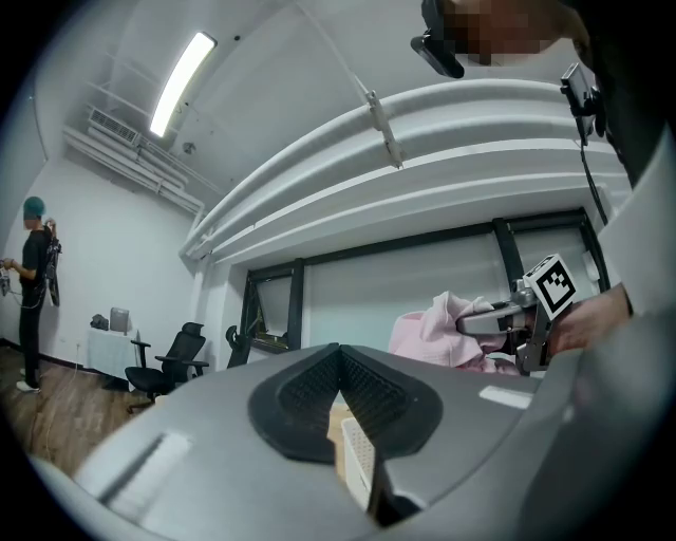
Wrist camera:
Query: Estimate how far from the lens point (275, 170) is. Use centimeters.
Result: About 81.6 cm
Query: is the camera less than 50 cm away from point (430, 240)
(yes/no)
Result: No
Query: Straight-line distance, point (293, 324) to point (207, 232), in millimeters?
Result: About 2205 mm
